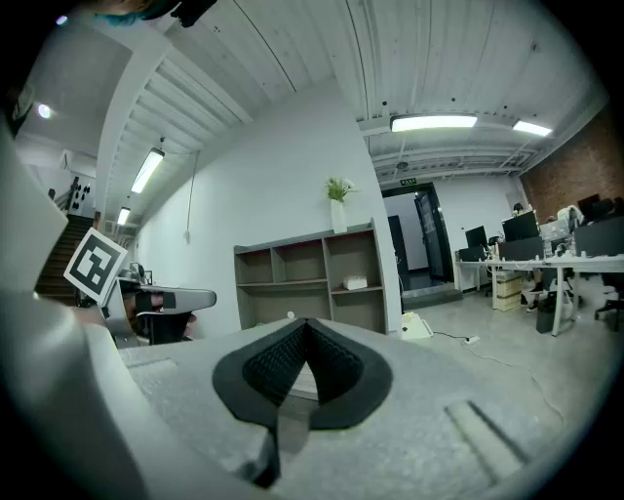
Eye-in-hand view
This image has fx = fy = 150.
nearer the camera? the point at (394, 237) or the pack located at (355, 284)
The pack located at (355, 284).
Can you tell how much farther the camera is from the point at (184, 223) than from the point at (361, 205)?
About 0.66 m.
Is the point at (441, 224) farther from the camera than the point at (335, 168)? True or false?
True.
From the point at (184, 223), how far is the point at (441, 224)?
About 4.81 m.
What's the depth to the point at (408, 123)?
About 1.11 m.
For this image, determine the depth of the point at (402, 178).
About 2.86 m.
